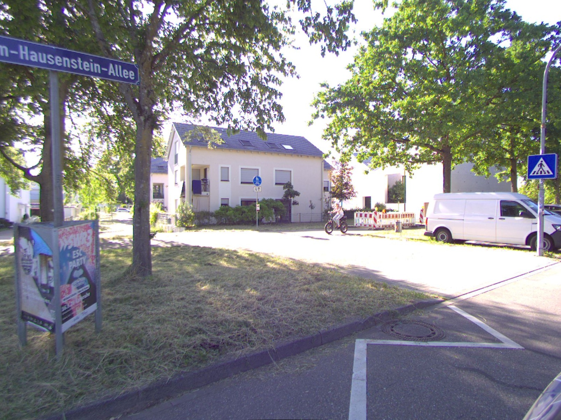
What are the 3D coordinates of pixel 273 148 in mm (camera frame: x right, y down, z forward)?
(-676, -5986, 35024)

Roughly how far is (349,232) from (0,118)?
16355 mm

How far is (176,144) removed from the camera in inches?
1409

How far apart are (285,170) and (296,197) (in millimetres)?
2942

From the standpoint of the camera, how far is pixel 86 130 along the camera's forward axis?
62.0 ft

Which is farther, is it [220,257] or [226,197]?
[226,197]

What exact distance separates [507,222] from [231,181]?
24296 mm

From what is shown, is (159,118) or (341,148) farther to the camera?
(341,148)

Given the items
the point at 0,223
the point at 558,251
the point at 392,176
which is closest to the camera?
the point at 558,251

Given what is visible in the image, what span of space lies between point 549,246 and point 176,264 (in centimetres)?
1196

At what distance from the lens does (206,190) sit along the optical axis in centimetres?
3205

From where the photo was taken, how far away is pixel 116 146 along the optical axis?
18688 mm

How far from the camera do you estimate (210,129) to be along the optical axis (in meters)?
15.5

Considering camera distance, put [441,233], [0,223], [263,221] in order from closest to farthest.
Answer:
1. [441,233]
2. [263,221]
3. [0,223]

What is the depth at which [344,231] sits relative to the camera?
18931 millimetres

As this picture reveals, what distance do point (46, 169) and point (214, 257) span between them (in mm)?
9535

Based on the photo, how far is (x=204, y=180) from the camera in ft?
105

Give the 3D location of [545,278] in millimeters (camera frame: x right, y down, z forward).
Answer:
(5687, 1408, 7407)

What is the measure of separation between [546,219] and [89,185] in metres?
22.2

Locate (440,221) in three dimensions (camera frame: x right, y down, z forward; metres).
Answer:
(6.72, 0.44, 14.52)

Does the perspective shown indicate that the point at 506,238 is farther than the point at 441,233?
No

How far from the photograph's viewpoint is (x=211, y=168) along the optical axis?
32045 mm

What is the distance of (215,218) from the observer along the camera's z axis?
106ft
